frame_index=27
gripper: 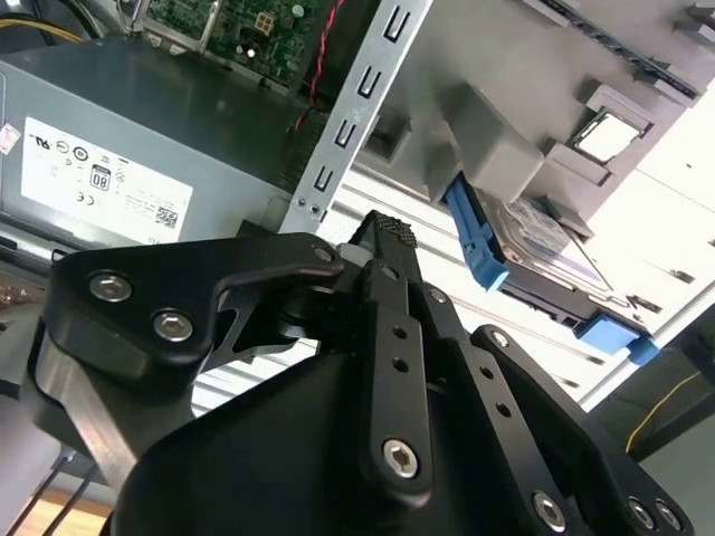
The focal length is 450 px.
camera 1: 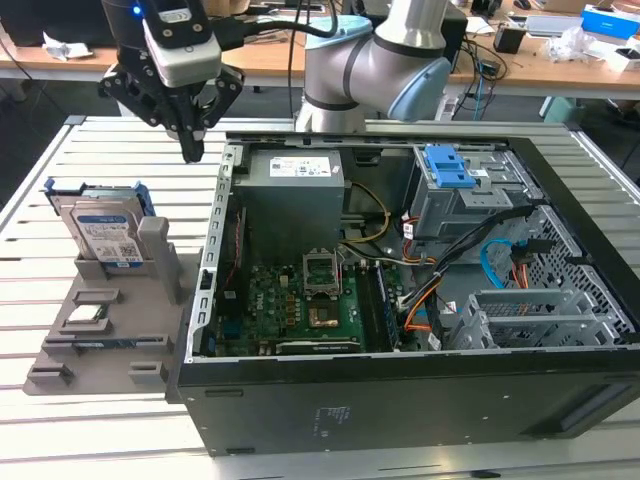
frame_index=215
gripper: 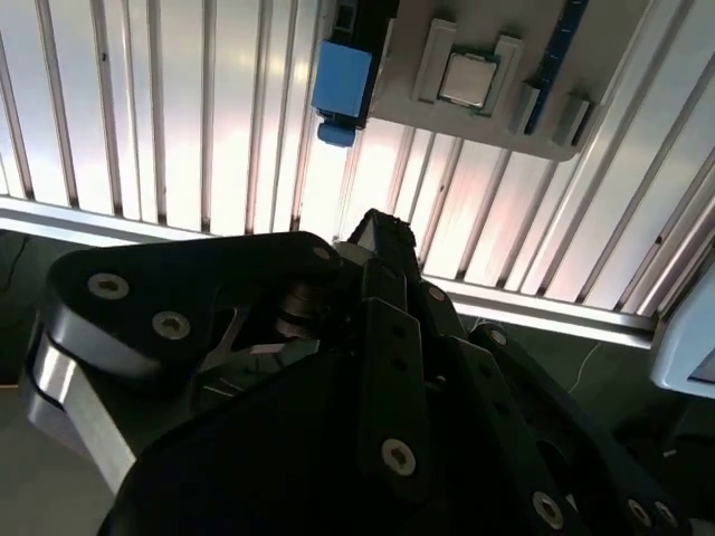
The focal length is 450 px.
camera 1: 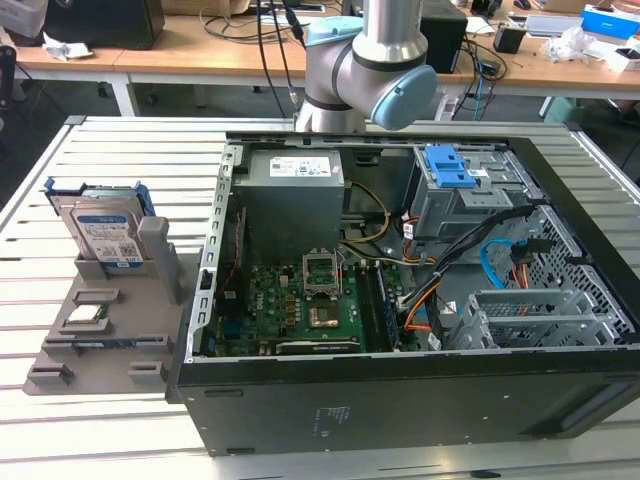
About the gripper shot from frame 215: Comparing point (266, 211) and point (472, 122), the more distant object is point (266, 211).
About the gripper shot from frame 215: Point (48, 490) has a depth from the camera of 1.39 meters.
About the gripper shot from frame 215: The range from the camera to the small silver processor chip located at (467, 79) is 0.31 meters.
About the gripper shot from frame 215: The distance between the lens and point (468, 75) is 0.31 meters.
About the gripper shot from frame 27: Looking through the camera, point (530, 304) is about 0.24 meters away.
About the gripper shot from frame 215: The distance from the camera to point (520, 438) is 0.08 meters.
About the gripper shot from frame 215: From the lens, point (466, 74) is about 0.31 meters away.
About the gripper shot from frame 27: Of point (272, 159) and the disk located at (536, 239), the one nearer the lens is point (272, 159).
